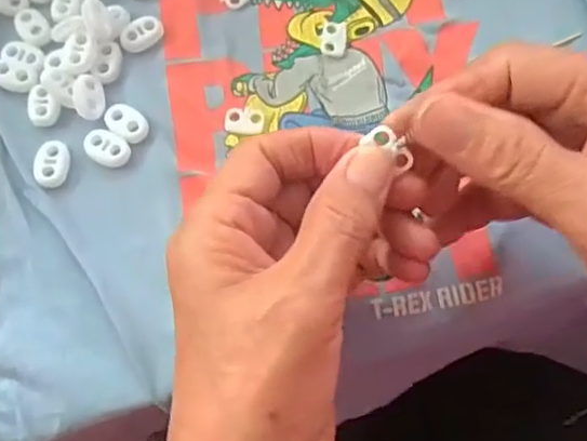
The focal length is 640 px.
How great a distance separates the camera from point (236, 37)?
31.9cm

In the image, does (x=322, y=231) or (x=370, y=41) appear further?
(x=370, y=41)

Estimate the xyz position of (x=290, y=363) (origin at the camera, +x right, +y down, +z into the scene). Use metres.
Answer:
(-0.001, 0.041, 0.185)

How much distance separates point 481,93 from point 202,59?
0.152m

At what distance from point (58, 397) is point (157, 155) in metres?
0.115

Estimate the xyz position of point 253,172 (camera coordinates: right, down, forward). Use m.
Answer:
(-0.014, -0.017, 0.221)

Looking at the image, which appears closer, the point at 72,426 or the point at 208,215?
the point at 208,215

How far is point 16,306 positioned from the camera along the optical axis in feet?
0.910

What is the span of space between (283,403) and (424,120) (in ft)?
0.323

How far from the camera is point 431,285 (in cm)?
27.8

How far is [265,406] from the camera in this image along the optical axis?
183 mm

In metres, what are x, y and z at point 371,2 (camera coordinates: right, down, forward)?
(0.039, -0.110, 0.324)

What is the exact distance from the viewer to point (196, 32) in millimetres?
320

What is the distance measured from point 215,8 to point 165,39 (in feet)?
0.100

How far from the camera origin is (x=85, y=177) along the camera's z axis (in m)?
0.295

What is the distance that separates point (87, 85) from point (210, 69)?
0.060m

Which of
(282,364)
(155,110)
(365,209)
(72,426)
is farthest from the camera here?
(155,110)

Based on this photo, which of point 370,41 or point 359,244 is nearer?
point 359,244

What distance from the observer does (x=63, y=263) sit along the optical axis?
280 mm

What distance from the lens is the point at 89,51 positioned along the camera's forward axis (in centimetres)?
30.5

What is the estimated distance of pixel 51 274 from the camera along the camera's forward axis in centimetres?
28.0

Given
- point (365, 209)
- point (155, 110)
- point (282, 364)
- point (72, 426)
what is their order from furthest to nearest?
point (155, 110)
point (72, 426)
point (365, 209)
point (282, 364)

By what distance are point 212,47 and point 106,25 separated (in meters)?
0.052
